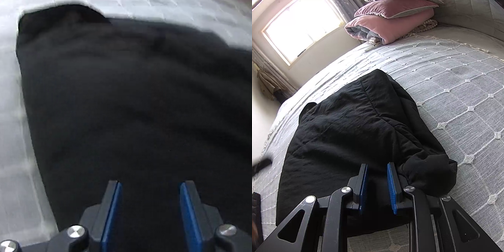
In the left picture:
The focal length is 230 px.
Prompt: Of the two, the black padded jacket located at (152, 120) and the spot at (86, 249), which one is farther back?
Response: black padded jacket located at (152, 120)

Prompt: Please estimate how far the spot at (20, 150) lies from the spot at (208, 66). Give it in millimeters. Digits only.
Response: 225

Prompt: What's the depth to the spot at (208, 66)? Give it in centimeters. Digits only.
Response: 24.1

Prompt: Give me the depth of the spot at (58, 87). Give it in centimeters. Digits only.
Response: 22.3

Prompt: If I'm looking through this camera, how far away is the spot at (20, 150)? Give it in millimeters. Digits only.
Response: 233

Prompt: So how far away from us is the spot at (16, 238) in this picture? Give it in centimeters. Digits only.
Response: 18.1

